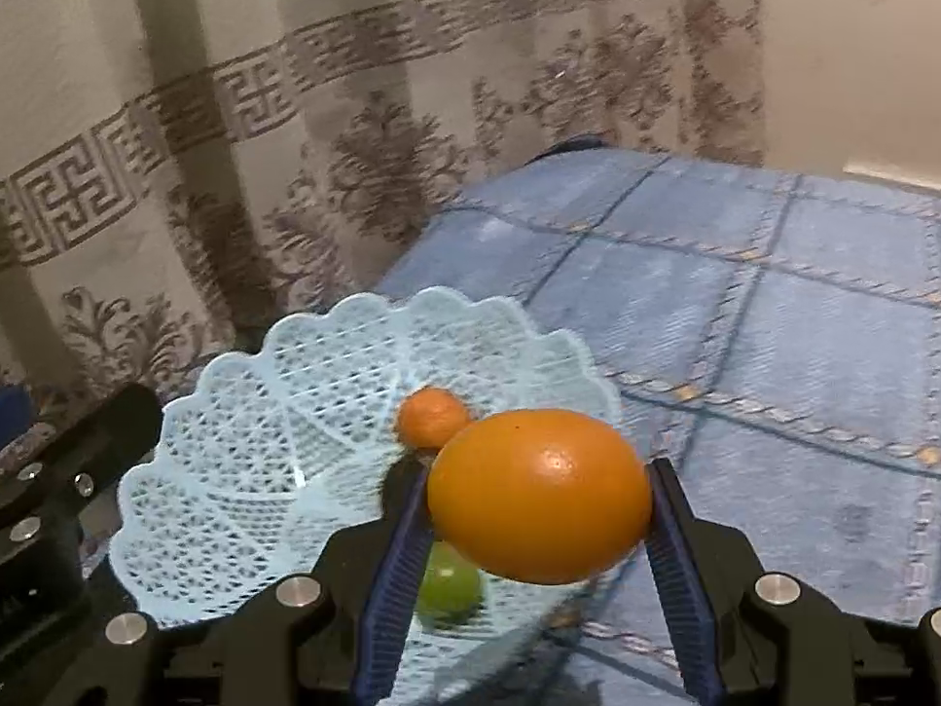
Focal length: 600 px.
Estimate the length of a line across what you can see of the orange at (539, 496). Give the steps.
True size ~ 3.2 cm
Opposite edges: (539, 410), (539, 583)
Size in the image = 583 - 410 = 173 px
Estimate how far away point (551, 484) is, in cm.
10.1
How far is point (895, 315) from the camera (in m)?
0.308
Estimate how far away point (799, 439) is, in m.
0.256
